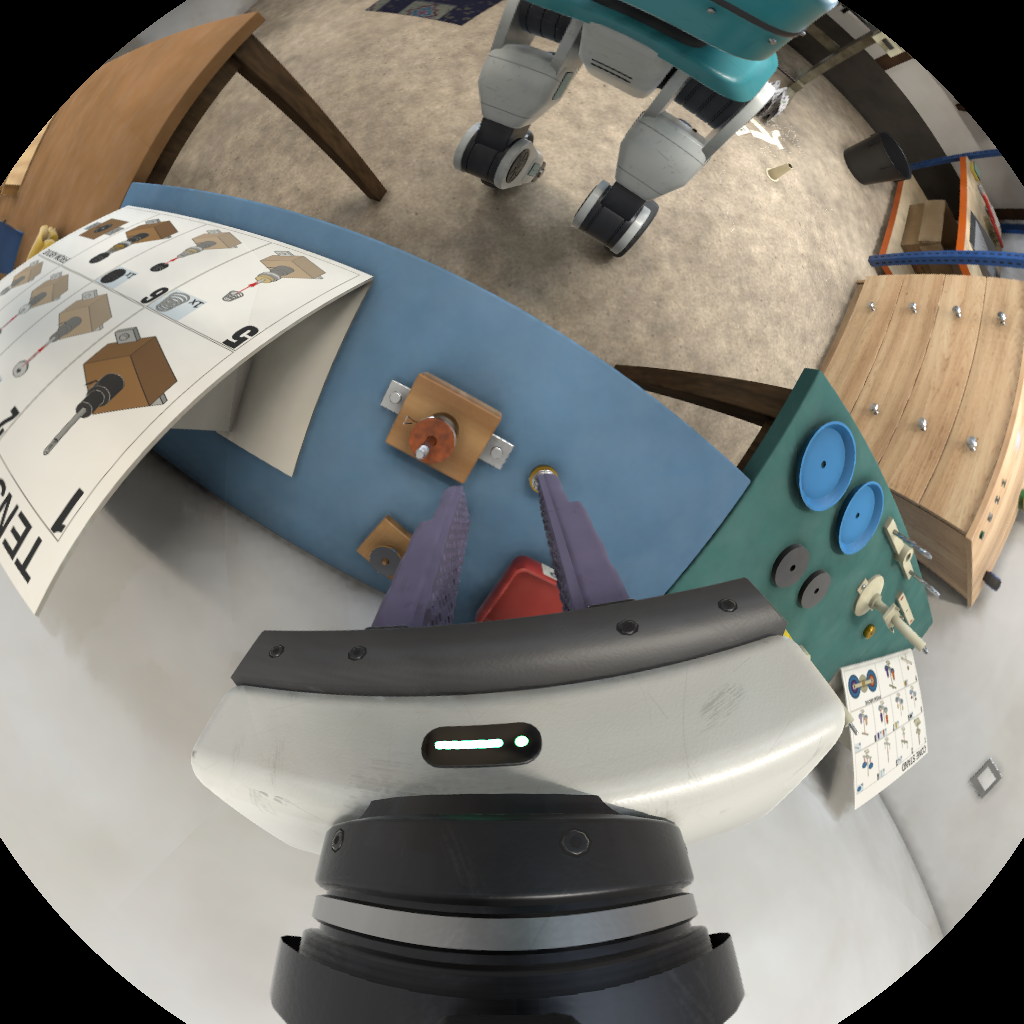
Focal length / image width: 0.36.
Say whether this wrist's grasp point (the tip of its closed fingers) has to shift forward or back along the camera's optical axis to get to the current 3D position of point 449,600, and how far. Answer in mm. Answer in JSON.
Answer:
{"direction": "back", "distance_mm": 75}

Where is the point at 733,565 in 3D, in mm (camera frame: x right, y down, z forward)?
(246, 59, 352)

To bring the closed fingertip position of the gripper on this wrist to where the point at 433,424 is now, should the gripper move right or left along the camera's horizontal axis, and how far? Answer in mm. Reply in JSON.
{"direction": "left", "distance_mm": 45}

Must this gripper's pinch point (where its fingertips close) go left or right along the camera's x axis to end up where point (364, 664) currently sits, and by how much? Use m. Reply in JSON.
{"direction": "left", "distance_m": 0.026}

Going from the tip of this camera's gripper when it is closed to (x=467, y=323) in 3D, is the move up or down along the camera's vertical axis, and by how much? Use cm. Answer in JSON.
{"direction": "up", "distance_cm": 13.9}

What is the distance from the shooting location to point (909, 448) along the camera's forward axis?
54.2cm

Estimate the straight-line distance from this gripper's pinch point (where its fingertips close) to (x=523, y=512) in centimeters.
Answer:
11.4

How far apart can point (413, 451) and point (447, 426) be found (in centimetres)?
2.8

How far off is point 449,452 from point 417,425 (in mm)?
27

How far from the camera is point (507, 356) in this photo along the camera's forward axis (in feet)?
0.878

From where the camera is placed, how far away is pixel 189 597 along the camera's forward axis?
208 millimetres

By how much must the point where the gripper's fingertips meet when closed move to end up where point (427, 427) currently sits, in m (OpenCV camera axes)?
(-0.049, -0.047, 0.016)

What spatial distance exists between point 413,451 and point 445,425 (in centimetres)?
2.8

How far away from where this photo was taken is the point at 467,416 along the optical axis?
0.849 feet

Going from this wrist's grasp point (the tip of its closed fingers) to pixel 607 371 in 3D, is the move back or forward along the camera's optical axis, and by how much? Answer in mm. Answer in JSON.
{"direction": "forward", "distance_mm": 65}

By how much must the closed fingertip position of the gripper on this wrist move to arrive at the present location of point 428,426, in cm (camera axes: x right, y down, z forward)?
(-4.8, -4.7, 1.6)

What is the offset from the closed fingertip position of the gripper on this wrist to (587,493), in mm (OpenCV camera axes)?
(71, -9, 107)

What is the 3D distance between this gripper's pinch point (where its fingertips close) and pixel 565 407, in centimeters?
11.9

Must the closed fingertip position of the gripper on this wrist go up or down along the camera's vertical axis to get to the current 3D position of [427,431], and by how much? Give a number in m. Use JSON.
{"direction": "up", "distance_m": 0.044}

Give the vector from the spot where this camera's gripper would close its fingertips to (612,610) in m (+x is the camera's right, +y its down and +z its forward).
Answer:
(0.027, 0.029, -0.132)
